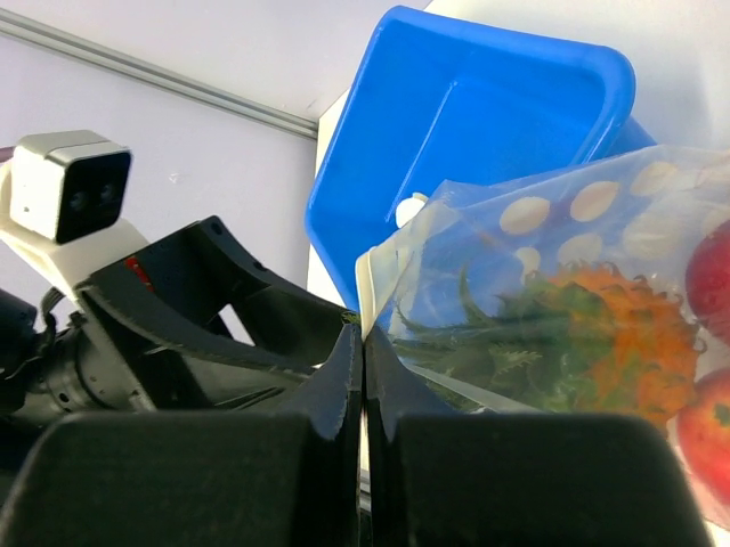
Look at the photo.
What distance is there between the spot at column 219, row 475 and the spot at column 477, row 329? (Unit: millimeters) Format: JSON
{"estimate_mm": 152}
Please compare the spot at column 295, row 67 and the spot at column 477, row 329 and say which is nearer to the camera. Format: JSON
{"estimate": "spot at column 477, row 329"}
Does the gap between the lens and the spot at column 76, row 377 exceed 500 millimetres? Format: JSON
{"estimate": false}
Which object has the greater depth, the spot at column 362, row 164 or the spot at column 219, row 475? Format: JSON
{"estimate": "spot at column 362, row 164"}
